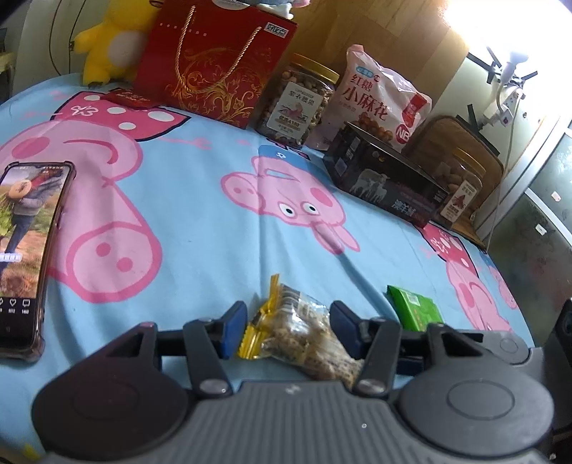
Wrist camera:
What's farther from the viewpoint: point (106,132) or point (228,54)? point (228,54)
Between point (216,181) and point (106,132), what's the distance (centimetres)? Number only. 14.5
ok so point (223,332) and point (78,139), which one is further away from the camera in this shot point (78,139)
I want the one farther from the camera, point (216,181) or point (263,77). point (263,77)
please estimate depth for point (178,97)
I need it in centimetres. Number only. 34.3
